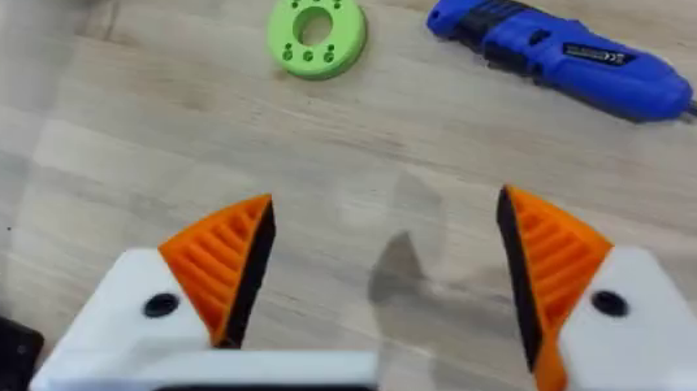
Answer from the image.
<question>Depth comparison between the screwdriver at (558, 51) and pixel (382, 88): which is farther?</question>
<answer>Pixel (382, 88).</answer>
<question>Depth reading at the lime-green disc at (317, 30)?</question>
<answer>About 0.441 meters.</answer>
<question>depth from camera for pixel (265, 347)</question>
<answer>About 0.418 meters.</answer>
